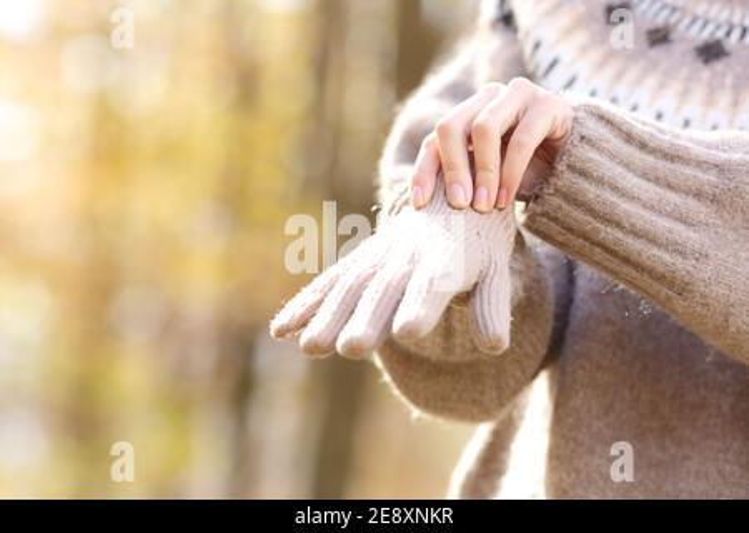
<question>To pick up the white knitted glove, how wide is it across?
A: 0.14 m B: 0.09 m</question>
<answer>B</answer>
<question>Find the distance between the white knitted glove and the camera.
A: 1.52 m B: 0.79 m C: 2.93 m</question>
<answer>A</answer>
